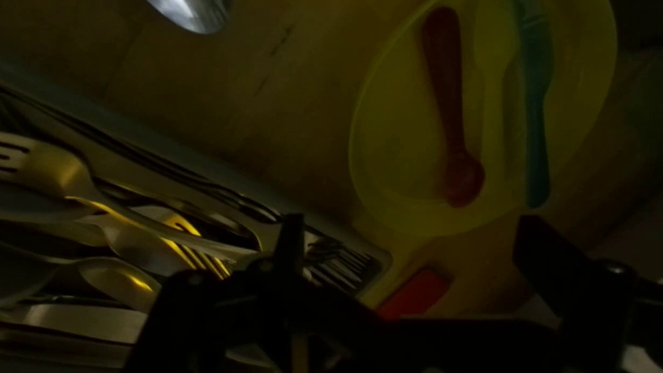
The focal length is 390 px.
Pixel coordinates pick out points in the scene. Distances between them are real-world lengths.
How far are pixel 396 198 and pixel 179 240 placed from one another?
0.153 m

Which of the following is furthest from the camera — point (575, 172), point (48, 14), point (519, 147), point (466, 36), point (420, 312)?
point (420, 312)

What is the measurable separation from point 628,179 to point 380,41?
0.295 m

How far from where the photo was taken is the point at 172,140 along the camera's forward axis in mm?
174

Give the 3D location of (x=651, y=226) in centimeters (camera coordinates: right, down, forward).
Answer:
(31.1, 3.9, 38.1)

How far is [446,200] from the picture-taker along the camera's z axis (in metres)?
0.304

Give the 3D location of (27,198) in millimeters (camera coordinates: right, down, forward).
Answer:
(-133, 5, 173)

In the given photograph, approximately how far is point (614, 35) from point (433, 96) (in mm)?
112

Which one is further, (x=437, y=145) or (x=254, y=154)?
(x=437, y=145)

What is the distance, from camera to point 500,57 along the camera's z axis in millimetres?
239

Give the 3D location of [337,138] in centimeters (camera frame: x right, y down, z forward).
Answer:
(0.4, -3.0, 24.4)

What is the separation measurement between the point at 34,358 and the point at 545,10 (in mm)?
370

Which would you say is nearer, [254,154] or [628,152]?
[254,154]

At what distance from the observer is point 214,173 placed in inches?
7.18

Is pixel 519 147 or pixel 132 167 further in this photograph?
pixel 519 147

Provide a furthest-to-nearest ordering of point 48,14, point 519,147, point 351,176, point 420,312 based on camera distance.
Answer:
point 420,312 → point 519,147 → point 351,176 → point 48,14

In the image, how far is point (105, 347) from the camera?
255mm

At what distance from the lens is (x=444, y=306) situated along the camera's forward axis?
1.333 feet

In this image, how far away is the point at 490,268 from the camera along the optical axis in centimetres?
38.8

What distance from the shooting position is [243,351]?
27.5 cm

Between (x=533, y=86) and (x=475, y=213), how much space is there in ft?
0.356

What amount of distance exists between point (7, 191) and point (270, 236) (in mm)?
118

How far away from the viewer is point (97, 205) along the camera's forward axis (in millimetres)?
181
